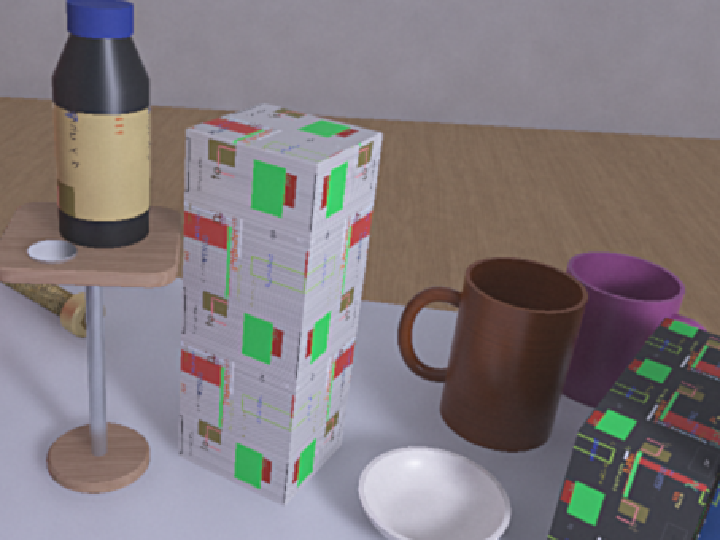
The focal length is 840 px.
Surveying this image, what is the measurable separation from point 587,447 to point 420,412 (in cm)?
18.0

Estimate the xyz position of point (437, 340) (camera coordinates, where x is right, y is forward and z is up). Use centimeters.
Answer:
(6.1, 66.2, -5.6)

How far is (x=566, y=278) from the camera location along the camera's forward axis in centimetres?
55.2

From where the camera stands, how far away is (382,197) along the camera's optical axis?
9.507 ft

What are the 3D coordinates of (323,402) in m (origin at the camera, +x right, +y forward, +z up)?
(-0.021, 0.478, -0.076)

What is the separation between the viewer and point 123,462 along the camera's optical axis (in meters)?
0.476

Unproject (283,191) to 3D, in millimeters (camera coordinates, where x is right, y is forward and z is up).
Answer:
(-36, 397, 37)

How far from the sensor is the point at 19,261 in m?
0.387

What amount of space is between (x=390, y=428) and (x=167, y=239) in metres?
0.209

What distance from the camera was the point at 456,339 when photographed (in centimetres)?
54.3

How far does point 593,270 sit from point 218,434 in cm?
31.6

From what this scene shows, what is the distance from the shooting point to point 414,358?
565 millimetres

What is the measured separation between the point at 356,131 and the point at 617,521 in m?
0.232

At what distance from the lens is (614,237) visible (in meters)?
2.808

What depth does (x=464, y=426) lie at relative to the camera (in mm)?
547

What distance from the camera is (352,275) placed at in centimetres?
46.0
